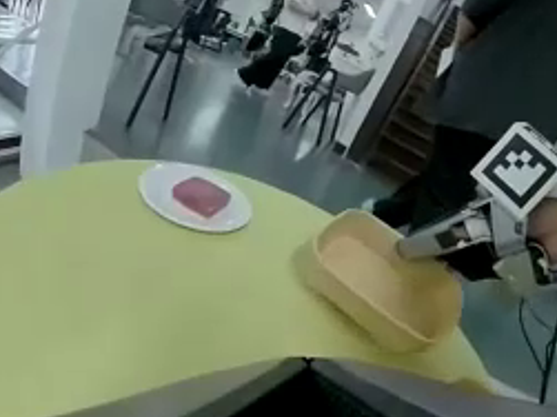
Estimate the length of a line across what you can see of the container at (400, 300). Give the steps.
Real size ≈ 19.1 cm
Edges: (323, 232), (445, 334)
Apparent size = sqrt((445 - 323)^2 + (334 - 232)^2) = 159 px
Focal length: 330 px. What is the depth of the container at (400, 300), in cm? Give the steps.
Depth = focal length * real size / apparent size = 330 * 19.1 / 159 = 39.6 cm
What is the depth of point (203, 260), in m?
0.342
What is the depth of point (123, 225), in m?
0.327
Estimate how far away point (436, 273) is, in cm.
38.5
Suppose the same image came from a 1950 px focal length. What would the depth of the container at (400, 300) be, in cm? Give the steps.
Depth = focal length * real size / apparent size = 1950 * 19.1 / 159 = 234.2 cm
